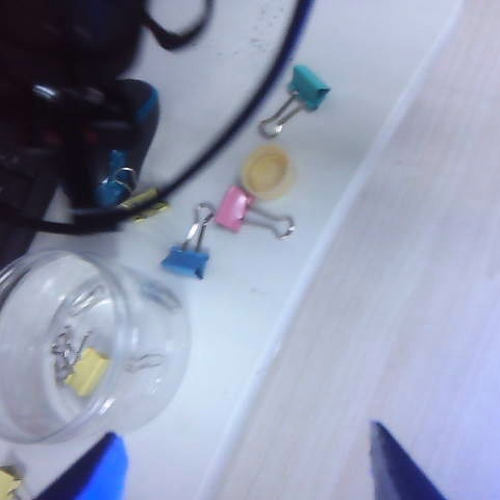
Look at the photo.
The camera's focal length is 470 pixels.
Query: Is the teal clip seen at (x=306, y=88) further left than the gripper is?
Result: no
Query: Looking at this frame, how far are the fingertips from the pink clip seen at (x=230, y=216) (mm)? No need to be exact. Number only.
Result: 208
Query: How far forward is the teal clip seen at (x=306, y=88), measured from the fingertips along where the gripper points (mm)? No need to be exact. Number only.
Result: 245
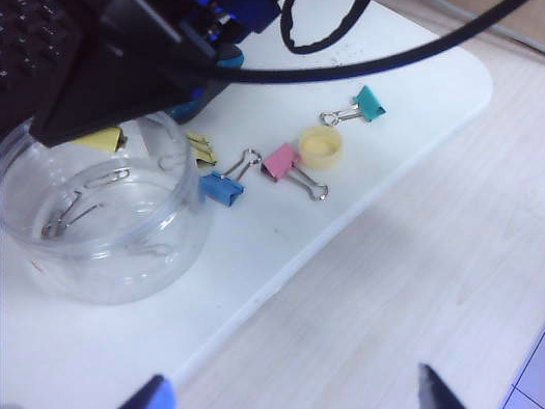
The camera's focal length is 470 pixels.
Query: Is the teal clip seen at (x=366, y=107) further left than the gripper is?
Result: no
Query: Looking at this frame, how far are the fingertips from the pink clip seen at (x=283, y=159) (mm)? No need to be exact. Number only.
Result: 247
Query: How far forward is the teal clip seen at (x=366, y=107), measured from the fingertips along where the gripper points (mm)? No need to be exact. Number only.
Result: 292
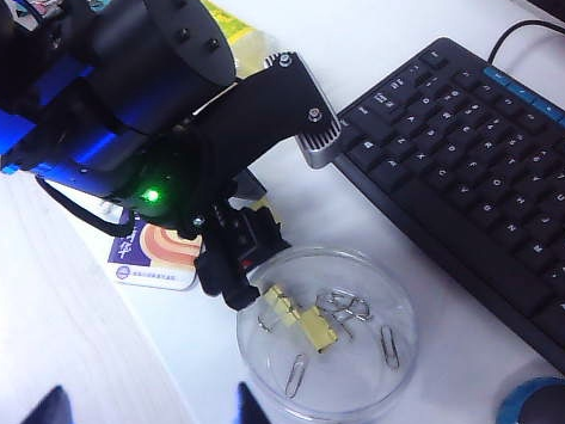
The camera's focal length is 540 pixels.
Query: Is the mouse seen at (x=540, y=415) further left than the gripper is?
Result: no
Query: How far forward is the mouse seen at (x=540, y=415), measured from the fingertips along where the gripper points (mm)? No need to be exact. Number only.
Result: 118
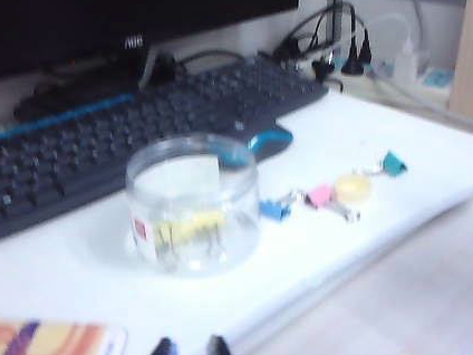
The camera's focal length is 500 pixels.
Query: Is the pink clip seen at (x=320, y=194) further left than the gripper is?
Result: no
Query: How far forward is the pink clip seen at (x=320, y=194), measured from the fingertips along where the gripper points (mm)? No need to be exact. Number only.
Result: 303
